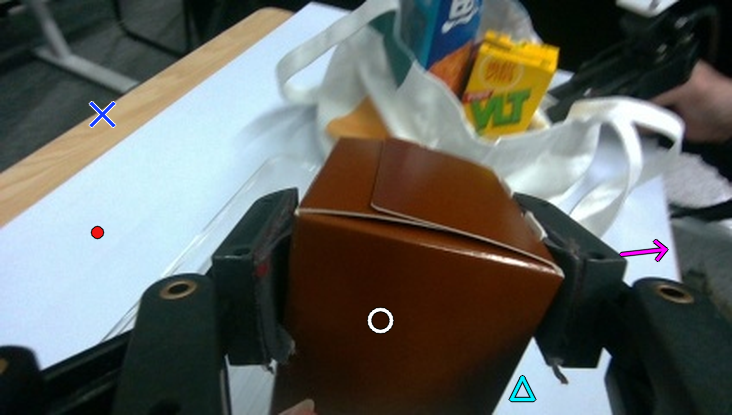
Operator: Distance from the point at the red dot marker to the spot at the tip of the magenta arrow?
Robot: Around 47.5cm.
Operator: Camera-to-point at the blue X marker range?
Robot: Around 40.2cm.
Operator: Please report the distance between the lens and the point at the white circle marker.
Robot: Around 7.9cm.
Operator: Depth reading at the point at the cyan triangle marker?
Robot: Around 24.2cm.
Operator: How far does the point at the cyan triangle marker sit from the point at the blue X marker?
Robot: Around 47.2cm.
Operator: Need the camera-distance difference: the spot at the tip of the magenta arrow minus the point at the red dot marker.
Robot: Around 4.6cm.
